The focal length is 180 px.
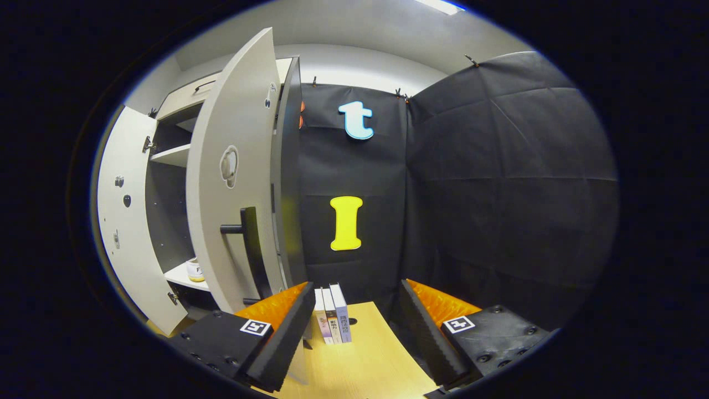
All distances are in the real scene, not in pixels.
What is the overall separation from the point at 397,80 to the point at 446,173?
3.308ft

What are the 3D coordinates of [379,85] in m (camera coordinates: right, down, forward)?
(0.174, -0.973, 0.990)

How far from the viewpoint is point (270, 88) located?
246 millimetres

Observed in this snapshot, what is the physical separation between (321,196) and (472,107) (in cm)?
84.7

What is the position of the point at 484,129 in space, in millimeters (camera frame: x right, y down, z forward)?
(490, -320, 480)

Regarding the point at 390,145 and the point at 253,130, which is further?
the point at 390,145

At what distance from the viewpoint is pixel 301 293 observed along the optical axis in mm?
119

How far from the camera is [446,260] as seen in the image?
2.195 ft

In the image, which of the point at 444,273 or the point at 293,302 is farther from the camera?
the point at 444,273

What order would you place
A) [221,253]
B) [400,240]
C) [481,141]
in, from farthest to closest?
[400,240], [481,141], [221,253]

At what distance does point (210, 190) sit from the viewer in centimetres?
11.6

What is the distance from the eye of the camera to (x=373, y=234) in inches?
36.48

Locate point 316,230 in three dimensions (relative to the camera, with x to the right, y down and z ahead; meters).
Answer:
(-0.193, 0.148, 0.838)

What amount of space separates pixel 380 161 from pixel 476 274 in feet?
2.566

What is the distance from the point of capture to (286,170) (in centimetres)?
39.5

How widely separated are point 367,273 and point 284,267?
26.88 inches

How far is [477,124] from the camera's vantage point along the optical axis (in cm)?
50.8

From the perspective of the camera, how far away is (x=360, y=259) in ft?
2.977

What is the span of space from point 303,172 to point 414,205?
0.610 metres

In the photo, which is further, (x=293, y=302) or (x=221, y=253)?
(x=221, y=253)

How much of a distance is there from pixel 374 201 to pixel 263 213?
0.691 metres

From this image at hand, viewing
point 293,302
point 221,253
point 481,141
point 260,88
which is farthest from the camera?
point 481,141

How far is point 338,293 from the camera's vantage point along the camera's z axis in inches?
20.44
